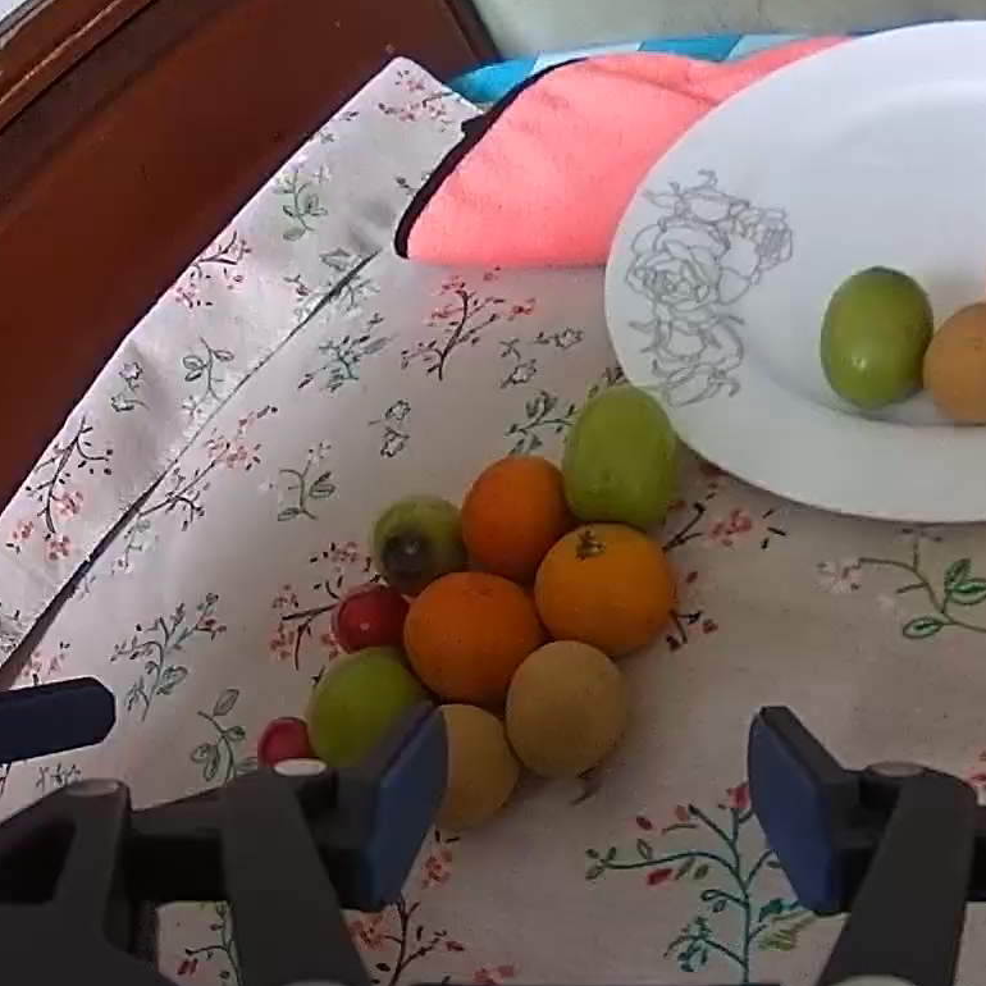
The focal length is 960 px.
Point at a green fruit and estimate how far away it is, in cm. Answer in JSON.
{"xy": [876, 339], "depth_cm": 21.6}
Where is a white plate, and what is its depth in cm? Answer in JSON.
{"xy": [940, 115], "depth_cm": 28.4}
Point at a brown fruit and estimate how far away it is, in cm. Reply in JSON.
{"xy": [981, 365], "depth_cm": 20.2}
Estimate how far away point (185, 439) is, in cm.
37.4
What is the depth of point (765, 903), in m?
0.17
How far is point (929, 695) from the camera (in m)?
0.18
